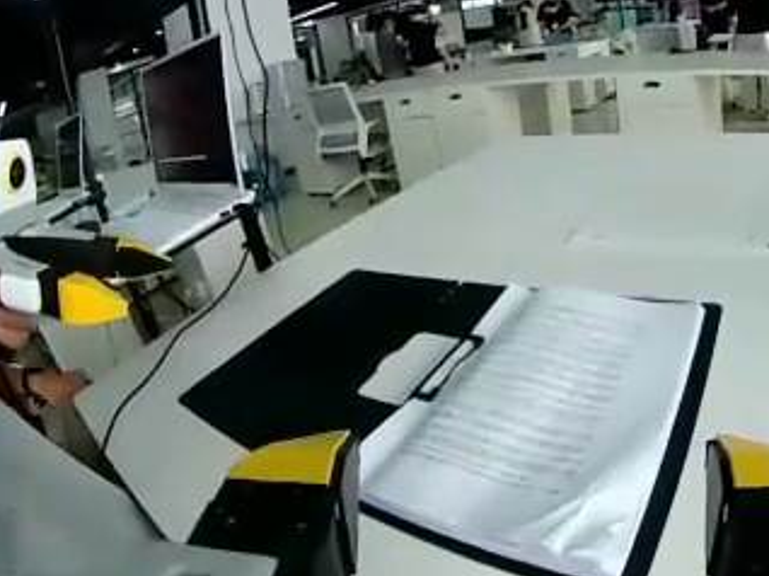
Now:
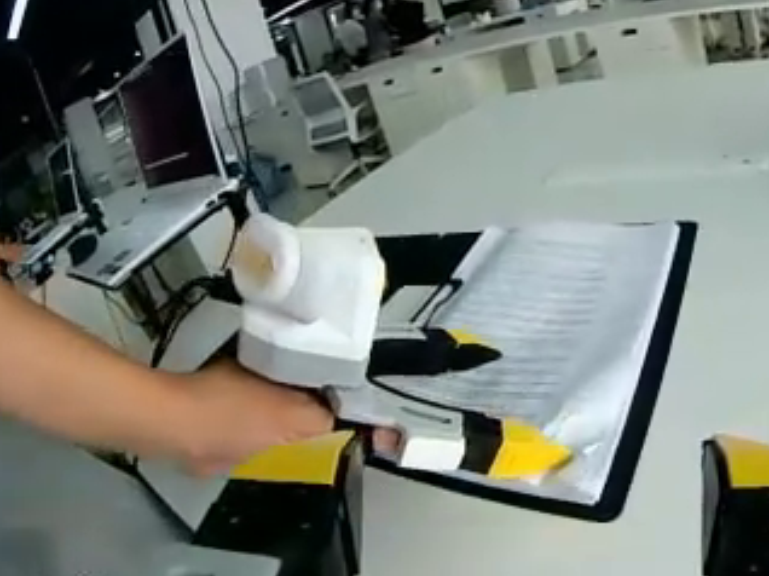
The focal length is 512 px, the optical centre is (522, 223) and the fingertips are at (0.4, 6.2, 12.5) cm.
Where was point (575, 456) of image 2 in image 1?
[596, 535]
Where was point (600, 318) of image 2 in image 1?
[624, 397]
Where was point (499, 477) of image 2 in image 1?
[517, 548]
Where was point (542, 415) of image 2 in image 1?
[565, 491]
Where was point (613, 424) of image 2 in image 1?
[634, 507]
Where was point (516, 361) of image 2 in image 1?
[538, 431]
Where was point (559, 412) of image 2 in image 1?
[582, 491]
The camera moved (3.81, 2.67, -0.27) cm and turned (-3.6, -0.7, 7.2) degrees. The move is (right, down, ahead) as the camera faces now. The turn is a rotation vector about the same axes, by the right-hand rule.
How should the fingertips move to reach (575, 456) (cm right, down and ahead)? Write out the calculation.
Same point in image 1: (596, 535)
Lens distortion: too large to triangulate
Estimated depth ≈ 26.4 cm
Right of the camera ≈ 2.9 cm
Down from the camera ≈ 13.0 cm
From the fingertips = (right, down, depth) − fingertips = (2.9, 13.0, 26.4) − (0.4, 6.2, 12.5) = (2.5, 6.8, 13.9) cm
If I closed now, would that point be between the fingertips? no
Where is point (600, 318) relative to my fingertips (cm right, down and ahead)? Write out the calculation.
Same point in image 1: (624, 397)
Lens distortion: too large to triangulate
Estimated depth ≈ 37.9 cm
Right of the camera = (x − centre x) × depth ÷ focal length = (600 − 522) × 37.9 ÷ 512 = 5.8 cm
Down from the camera = (y − centre y) × depth ÷ focal length = (318 − 223) × 37.9 ÷ 512 = 7.0 cm
From the fingertips = (right, down, depth) − fingertips = (5.8, 7.0, 37.9) − (0.4, 6.2, 12.5) = (5.4, 0.8, 25.4) cm
If I closed now, would that point be between the fingertips? no
